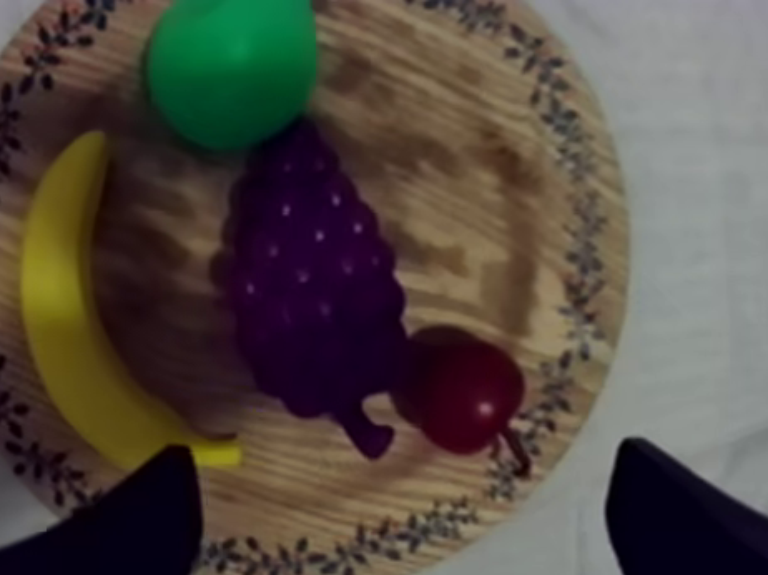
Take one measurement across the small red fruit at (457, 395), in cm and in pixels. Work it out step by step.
Real size ≈ 4.8 cm
Opposite edges: (437, 446), (480, 342)
Apparent size = √((480 - 437)² + (446 - 342)²) = 113 px
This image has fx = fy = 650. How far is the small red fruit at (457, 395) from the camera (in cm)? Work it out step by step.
Depth = focal length · real size / apparent size = 650 · 4.8 / 113 = 27.6 cm
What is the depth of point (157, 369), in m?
0.28
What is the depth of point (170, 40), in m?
0.20
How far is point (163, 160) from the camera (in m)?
0.26
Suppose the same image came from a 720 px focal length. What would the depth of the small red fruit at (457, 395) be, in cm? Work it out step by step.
Depth = focal length · real size / apparent size = 720 · 4.8 / 113 = 30.6 cm
